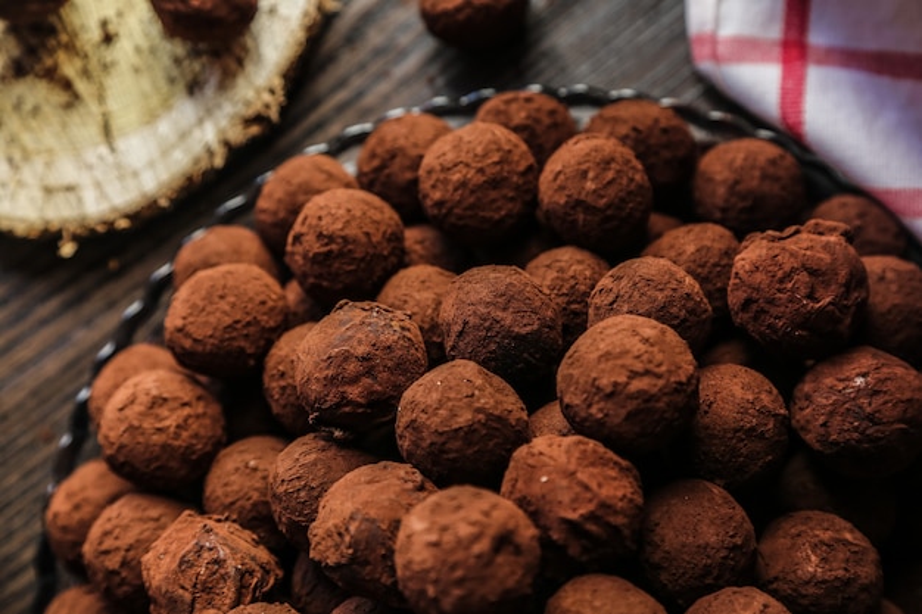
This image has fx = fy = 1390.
Hey, how wide's the chocolate truffle near (x=799, y=289)?
A. 3 inches
B. 2 inches
C. 1 inch
D. 5 inches

C

Let me know the length of the round chocolate ball near (x=366, y=527).
A. 6 inches
B. 2 inches
C. 3 inches
D. 1 inch

D

What distance separates the chocolate truffle near (x=799, y=289) from the camera?
A. 11 inches
B. 5 inches
C. 24 inches
D. 52 inches

A

